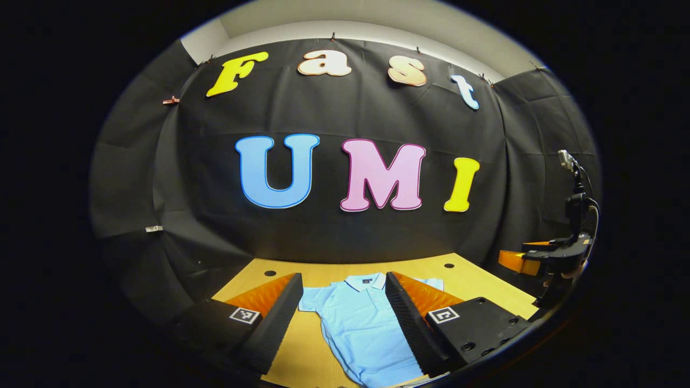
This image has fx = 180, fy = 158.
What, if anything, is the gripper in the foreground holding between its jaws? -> Nothing; the jaws are open
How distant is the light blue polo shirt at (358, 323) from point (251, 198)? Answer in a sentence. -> The distance from point (251, 198) to the light blue polo shirt at (358, 323) is 61.8 centimeters.
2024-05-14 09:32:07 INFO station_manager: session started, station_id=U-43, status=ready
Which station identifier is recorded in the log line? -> The station identifier recorded in the log line is U-43.
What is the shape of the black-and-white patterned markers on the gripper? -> Roughly square
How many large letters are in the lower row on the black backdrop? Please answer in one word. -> Three
